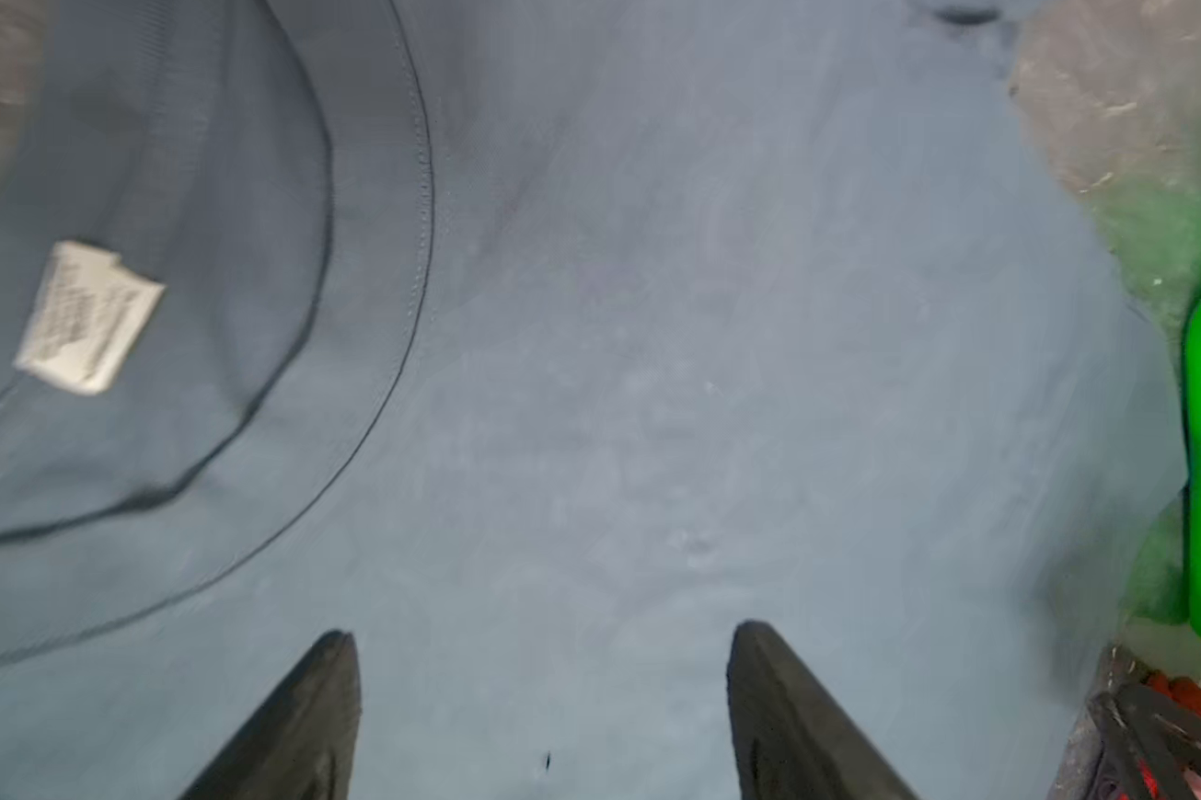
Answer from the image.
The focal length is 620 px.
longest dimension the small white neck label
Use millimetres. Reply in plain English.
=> Around 29 mm, longest side.
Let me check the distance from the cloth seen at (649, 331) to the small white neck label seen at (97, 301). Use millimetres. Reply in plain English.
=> About 148 mm.
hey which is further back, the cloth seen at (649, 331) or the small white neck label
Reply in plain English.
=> The farther one is the cloth.
